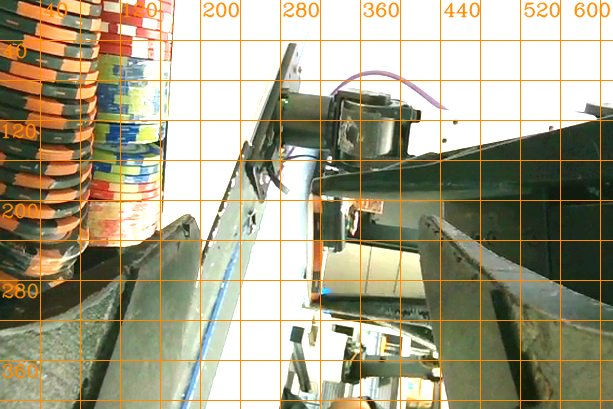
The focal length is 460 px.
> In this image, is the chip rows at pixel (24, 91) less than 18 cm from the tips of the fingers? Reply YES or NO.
YES
